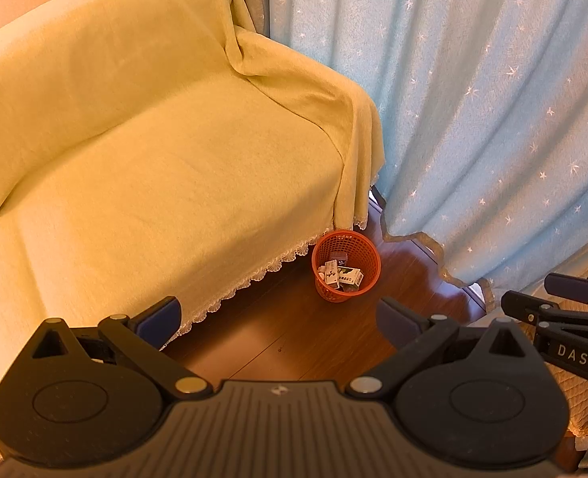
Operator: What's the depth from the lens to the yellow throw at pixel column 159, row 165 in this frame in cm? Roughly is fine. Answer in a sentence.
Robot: Relative to the camera, the yellow throw at pixel column 159, row 165 sits at a depth of 73 cm.
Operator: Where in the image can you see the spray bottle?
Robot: I can't answer that: there isn't a spray bottle in the photo.
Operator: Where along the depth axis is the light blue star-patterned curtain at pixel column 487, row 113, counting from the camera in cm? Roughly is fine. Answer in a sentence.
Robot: The range from the camera to the light blue star-patterned curtain at pixel column 487, row 113 is 55 cm.
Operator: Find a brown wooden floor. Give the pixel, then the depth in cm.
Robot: column 287, row 341, 96 cm
